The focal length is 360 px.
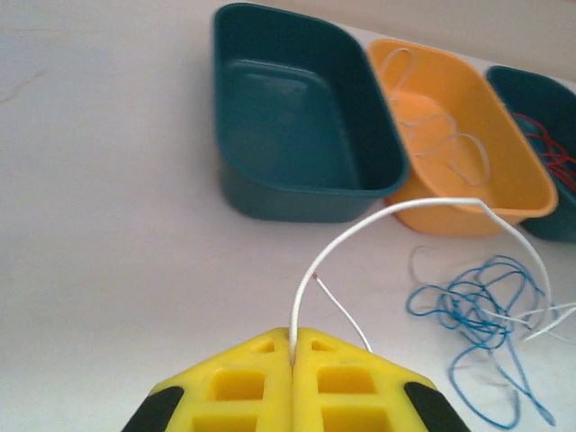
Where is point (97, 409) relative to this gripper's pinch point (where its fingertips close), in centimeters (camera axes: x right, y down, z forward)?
(-11.2, 7.7, 10.9)

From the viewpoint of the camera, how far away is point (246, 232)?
29.4 centimetres

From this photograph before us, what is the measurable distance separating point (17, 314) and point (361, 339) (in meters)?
0.233

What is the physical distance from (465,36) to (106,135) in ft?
1.941

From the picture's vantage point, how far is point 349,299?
28.8cm

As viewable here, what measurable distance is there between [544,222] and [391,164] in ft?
0.653

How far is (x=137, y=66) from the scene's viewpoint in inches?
14.32

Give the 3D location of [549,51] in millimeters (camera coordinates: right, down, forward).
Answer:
(475, -298, 637)

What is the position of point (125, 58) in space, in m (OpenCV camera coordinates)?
(-0.169, -0.163, 0.364)

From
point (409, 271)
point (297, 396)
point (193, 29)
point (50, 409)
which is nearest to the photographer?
point (297, 396)

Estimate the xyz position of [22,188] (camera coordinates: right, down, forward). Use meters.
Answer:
(-0.197, -0.020, 0.260)

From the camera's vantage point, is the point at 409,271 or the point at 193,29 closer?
the point at 409,271

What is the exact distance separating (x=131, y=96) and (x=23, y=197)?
137 mm

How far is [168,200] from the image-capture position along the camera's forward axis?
289 mm

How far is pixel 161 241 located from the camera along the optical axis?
268mm

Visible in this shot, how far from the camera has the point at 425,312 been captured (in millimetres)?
300

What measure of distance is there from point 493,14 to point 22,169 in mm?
679

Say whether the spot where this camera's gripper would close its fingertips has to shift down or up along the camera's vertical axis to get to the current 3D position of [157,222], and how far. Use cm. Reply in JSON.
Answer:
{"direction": "up", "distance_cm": 2.9}

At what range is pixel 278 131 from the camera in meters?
0.367

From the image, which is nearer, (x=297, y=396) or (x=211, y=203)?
(x=297, y=396)

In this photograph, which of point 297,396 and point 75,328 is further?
point 75,328

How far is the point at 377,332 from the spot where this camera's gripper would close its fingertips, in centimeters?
20.6

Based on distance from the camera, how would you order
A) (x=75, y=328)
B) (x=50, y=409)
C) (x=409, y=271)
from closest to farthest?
1. (x=50, y=409)
2. (x=75, y=328)
3. (x=409, y=271)

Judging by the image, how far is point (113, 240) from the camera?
0.258 metres

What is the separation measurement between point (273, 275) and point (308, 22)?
0.934 ft

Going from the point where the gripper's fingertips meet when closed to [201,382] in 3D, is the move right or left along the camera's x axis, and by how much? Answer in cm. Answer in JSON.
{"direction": "left", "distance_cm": 1.8}

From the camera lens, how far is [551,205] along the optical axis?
0.326 m
